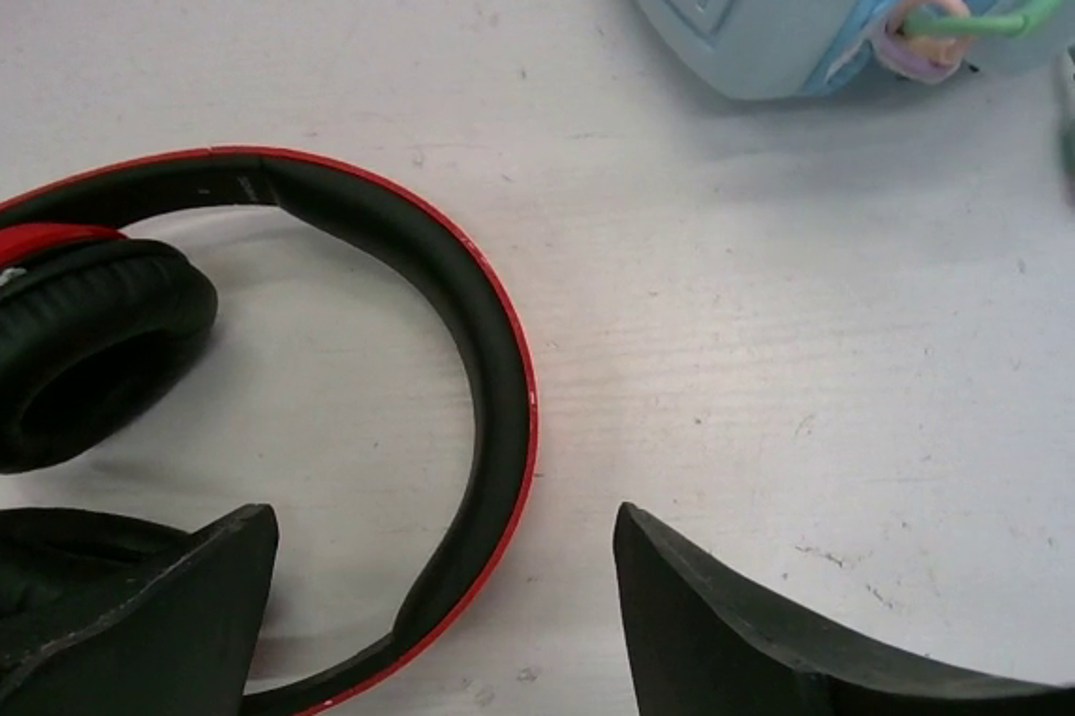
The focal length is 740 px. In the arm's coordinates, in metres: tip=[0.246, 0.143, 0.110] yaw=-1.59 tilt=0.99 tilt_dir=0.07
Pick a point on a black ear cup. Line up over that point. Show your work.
Black ear cup: pixel (57, 358)
Where the gripper would land: (477, 525)
Offset right in the picture ≈ -0.102 m
Offset up in the picture ≈ 0.040 m
Picture right, in the arm's axes = (cos(yaw), sin(yaw)) = (cos(-1.59), sin(-1.59)) = (-0.019, -1.000)
Picture up, in the arm's axes = (-sin(yaw), cos(yaw)) = (1.000, -0.019)
Move = offset right × picture right + offset up × picture up = -0.102 × (-0.019, -1.000) + 0.040 × (1.000, -0.019) = (0.042, 0.101) m
Target = tip + move = (0.246, 0.143) + (0.042, 0.101) = (0.288, 0.244) m
Distance to move = √(0.042² + 0.101²) = 0.109 m
Lined up to begin with (within 0.02 m)? 0.109 ≥ 0.02, so no
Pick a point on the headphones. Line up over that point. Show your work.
Headphones: pixel (32, 326)
Where the gripper would land: (477, 525)
Offset right in the picture ≈ -0.104 m
Offset up in the picture ≈ 0.047 m
Picture right, in the arm's axes = (cos(yaw), sin(yaw)) = (cos(-1.59), sin(-1.59)) = (-0.019, -1.000)
Picture up, in the arm's axes = (-sin(yaw), cos(yaw)) = (1.000, -0.019)
Move = offset right × picture right + offset up × picture up = -0.104 × (-0.019, -1.000) + 0.047 × (1.000, -0.019) = (0.049, 0.103) m
Target = tip + move = (0.246, 0.143) + (0.049, 0.103) = (0.295, 0.246) m
Distance to move = √(0.049² + 0.103²) = 0.114 m
Lined up to begin with (within 0.02 m)? 0.114 ≥ 0.02, so no
